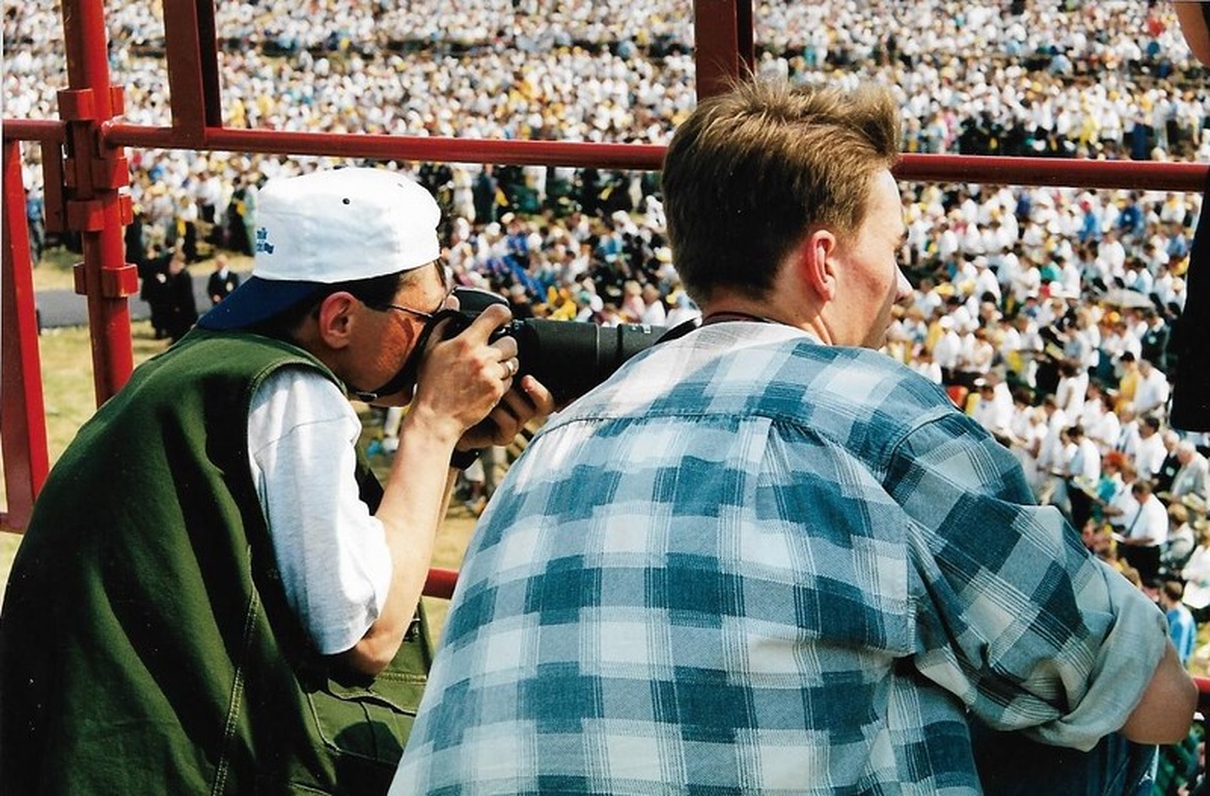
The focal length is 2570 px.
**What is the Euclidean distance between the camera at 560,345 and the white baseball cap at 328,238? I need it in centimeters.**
It's about 25.1cm.

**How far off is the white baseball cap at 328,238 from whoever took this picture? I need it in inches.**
The camera is 95.3in from the white baseball cap at 328,238.

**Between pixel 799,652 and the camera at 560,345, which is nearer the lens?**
It looks like pixel 799,652 is nearer.

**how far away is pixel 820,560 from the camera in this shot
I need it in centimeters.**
It's roughly 191.2cm from the lens.

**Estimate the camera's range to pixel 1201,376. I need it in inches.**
Roughly 93.4in from the viewpoint.

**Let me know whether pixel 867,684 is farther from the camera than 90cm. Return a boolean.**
true

